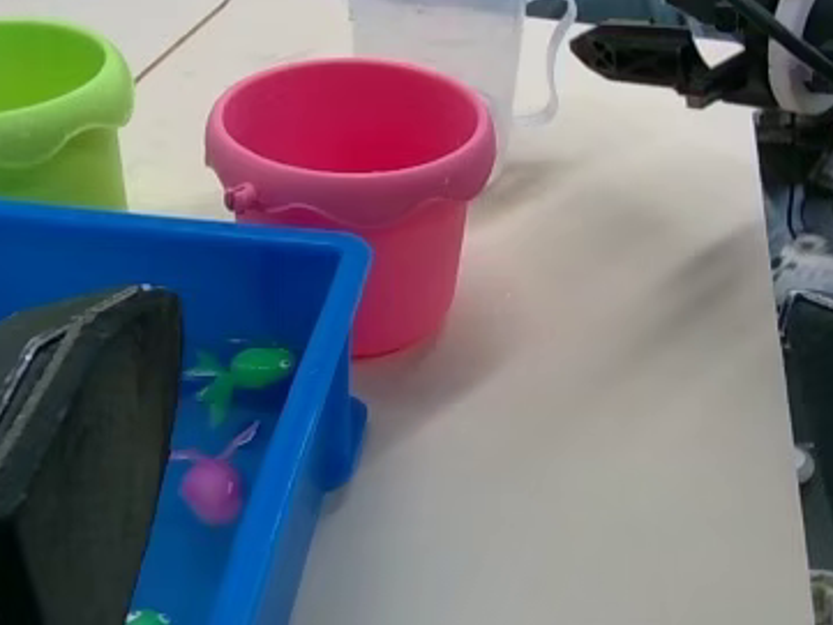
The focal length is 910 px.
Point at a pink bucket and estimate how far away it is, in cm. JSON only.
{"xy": [377, 148], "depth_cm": 38.8}
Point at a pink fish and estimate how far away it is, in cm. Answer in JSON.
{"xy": [213, 483], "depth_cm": 28.5}
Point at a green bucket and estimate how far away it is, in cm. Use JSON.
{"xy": [17, 141], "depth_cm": 32.9}
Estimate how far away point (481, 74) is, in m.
0.441
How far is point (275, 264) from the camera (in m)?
0.296
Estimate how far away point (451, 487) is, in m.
0.311
